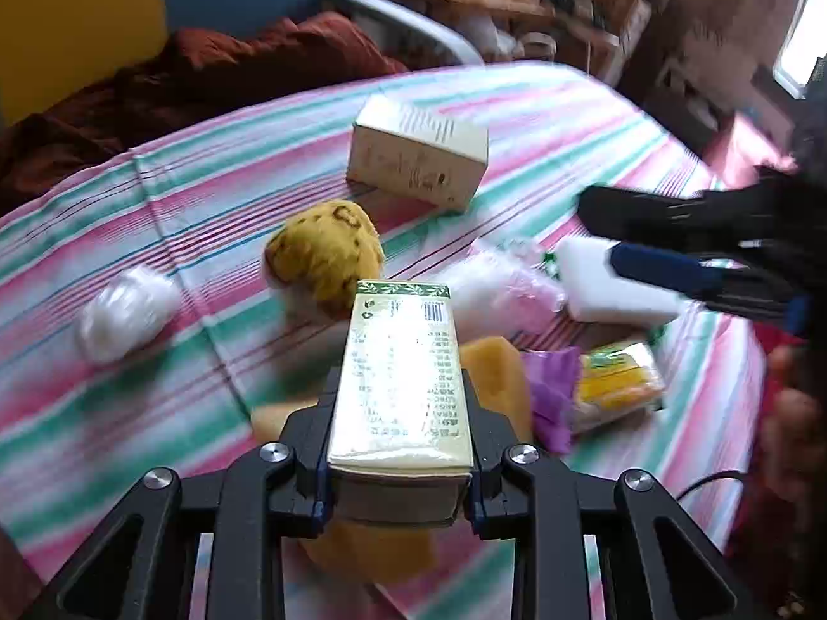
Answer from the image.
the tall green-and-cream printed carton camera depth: 9 cm
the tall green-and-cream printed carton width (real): 3 cm
